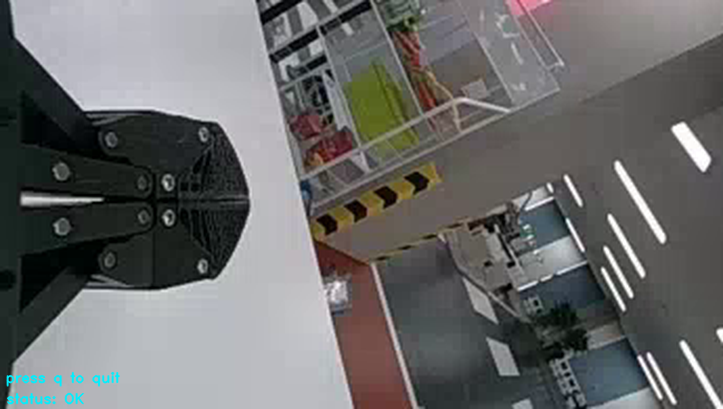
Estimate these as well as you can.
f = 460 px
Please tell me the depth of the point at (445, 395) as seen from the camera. 3.66 m
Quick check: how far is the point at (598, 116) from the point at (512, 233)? 6.58 m
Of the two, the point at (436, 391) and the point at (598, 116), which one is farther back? the point at (436, 391)
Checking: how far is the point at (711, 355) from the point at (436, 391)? 4.78 m
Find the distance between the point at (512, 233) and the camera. 8.59 m
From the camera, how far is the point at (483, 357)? 5.57 m
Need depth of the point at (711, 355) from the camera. 5.78 m
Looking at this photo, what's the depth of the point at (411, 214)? 2.75 m
